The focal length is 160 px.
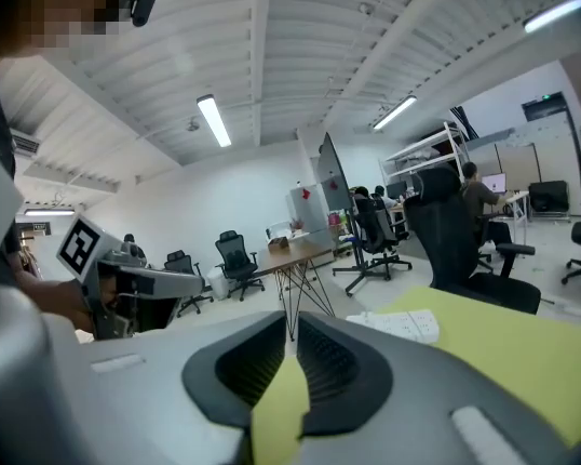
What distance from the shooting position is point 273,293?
2426 mm

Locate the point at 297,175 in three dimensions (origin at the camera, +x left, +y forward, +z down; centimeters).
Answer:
(-14.7, 334.3, -121.0)

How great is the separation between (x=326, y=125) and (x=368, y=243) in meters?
2.790

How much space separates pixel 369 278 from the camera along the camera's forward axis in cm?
200.7

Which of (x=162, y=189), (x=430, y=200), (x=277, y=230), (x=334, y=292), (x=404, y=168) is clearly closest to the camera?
(x=430, y=200)

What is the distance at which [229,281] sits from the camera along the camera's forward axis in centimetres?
273.0

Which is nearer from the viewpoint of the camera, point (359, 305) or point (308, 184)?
point (359, 305)

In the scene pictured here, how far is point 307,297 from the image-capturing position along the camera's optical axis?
79.16 inches

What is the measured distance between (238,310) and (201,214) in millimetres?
2009

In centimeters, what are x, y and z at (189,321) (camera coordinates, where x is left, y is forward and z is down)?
(147.3, 199.0, 130.1)

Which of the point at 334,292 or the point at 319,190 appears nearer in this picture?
the point at 334,292

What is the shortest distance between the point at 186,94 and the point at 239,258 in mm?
2617

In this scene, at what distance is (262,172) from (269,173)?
0.446ft

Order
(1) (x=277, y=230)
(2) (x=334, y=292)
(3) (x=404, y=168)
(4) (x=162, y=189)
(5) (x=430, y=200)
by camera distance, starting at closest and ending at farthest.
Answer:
1. (5) (x=430, y=200)
2. (2) (x=334, y=292)
3. (1) (x=277, y=230)
4. (4) (x=162, y=189)
5. (3) (x=404, y=168)

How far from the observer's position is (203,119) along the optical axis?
2.047m

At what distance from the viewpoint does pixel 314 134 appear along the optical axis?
327.8 centimetres

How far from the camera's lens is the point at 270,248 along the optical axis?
1931 mm

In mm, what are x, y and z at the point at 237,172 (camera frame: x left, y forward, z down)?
(1099, 3135, -1227)

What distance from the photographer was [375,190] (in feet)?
10.415

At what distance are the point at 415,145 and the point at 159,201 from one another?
5.394 meters

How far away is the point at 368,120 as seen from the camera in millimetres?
3348

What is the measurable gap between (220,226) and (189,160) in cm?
157.3

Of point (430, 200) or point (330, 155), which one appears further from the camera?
point (330, 155)
